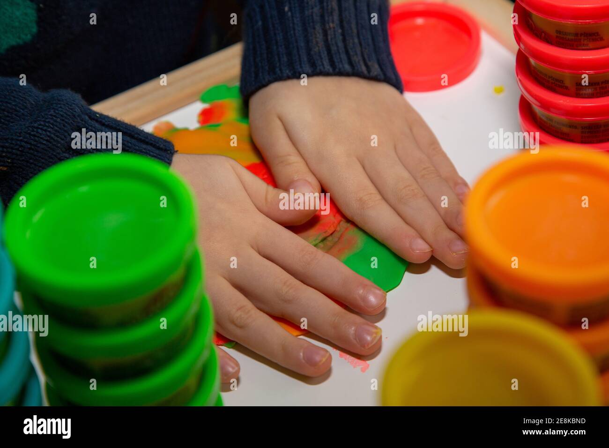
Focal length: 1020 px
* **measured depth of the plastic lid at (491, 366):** 8.8 inches
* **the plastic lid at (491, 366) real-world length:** 1.8 inches
